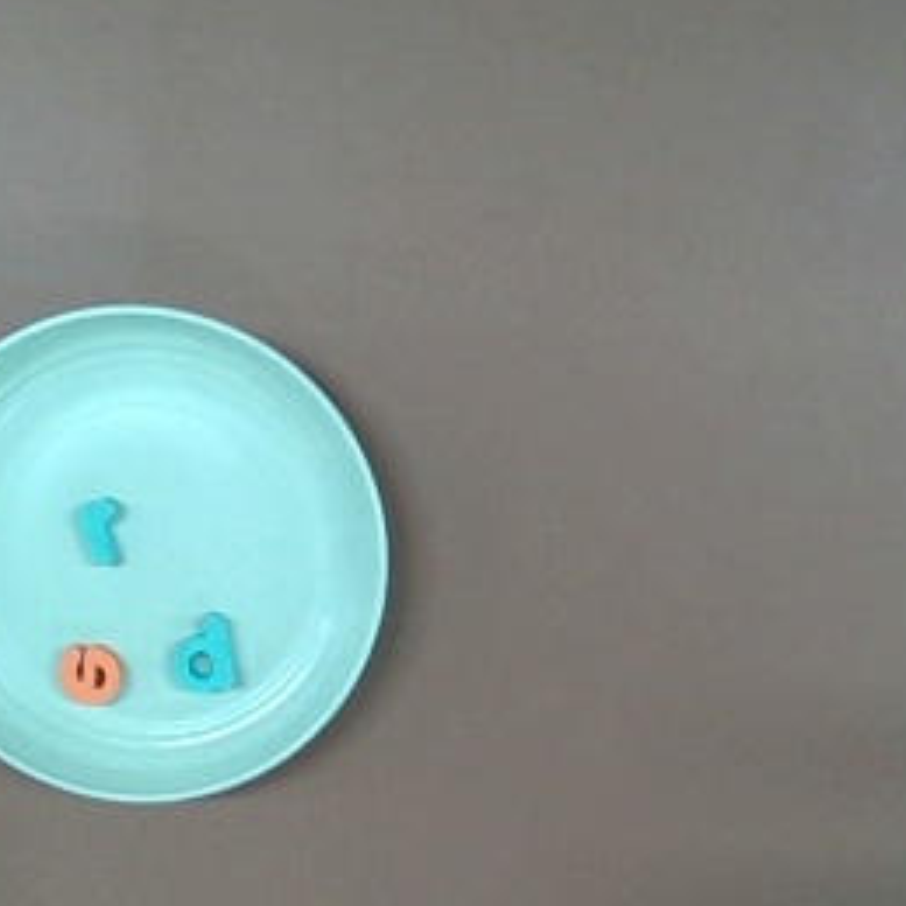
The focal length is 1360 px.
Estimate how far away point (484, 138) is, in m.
0.535
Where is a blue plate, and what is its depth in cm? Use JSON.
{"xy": [236, 599], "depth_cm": 55.9}
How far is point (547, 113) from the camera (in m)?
0.533
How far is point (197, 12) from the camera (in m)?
0.527
